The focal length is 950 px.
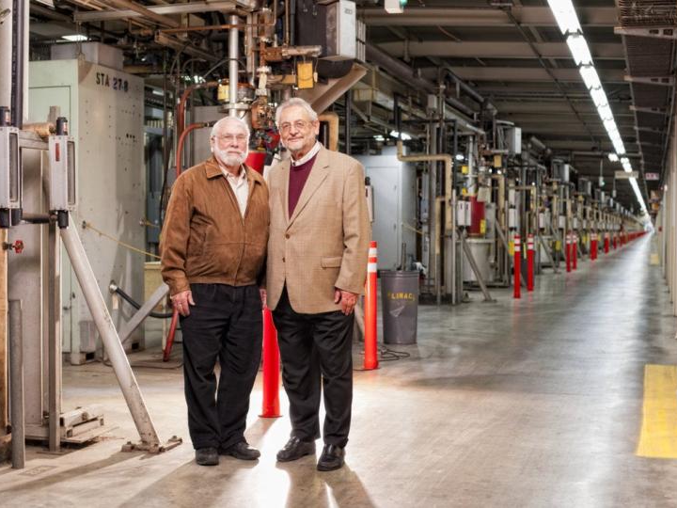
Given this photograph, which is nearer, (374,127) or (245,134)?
(245,134)

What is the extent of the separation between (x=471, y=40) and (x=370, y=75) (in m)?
2.02

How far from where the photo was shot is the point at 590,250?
116 ft

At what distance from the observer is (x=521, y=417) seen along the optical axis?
5890 millimetres

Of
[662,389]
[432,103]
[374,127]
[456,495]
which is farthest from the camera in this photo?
[374,127]

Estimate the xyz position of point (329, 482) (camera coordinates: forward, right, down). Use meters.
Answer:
(4.30, -0.04, 1.04)

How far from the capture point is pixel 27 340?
492cm

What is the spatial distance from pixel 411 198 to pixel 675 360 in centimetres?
1301

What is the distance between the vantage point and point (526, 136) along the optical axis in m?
25.2

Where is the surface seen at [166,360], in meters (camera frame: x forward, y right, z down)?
(8.26, -1.50, 0.93)

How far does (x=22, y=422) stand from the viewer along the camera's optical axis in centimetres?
455

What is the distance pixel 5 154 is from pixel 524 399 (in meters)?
3.87

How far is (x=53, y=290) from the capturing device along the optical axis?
16.0 feet

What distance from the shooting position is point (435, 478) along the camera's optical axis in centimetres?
439

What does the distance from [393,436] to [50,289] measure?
202cm

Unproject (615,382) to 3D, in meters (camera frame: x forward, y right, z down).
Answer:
(7.31, 2.14, 0.99)

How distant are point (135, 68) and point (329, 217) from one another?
5721 mm

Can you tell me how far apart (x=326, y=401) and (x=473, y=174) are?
13454mm

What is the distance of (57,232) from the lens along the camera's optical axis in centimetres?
484

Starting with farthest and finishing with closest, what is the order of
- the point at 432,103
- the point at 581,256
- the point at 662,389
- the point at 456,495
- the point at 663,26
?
the point at 581,256
the point at 432,103
the point at 663,26
the point at 662,389
the point at 456,495

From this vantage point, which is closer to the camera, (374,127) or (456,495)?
(456,495)

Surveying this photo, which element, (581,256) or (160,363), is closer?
(160,363)

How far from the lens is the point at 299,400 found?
4765 millimetres
